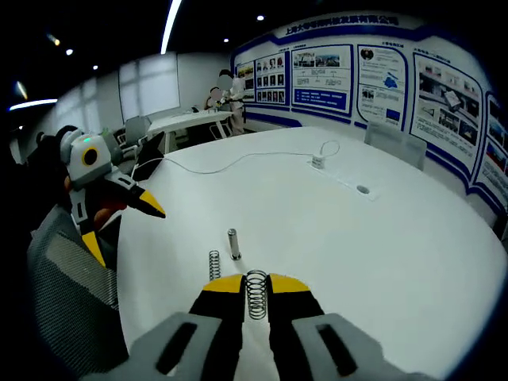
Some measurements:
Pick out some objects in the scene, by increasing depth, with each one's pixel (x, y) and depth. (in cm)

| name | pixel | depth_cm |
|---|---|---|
| metal pin | [236, 255] | 24.1 |
| white power adapter | [317, 162] | 49.5 |
| white table | [167, 125] | 170.4 |
| blue white wall poster | [321, 76] | 189.6 |
| gray mesh chair | [136, 127] | 213.7 |
| blue white wall poster | [270, 70] | 269.0 |
| blue white wall poster | [245, 71] | 332.5 |

